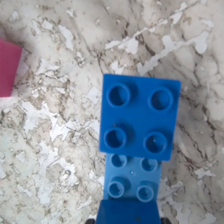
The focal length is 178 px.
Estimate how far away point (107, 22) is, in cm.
10.3
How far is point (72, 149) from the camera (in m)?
0.12
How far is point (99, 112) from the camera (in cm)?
11.4
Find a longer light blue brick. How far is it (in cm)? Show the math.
Pixel: (133, 178)
Endpoints: (104, 176), (160, 180)
Size in the image = sqrt((160 - 104)^2 + (180 - 176)^2) = 56 px
True size: about 2.7 cm
Depth = focal length * true size / size in the image = 178 * 2.7 / 56 = 8.6 cm
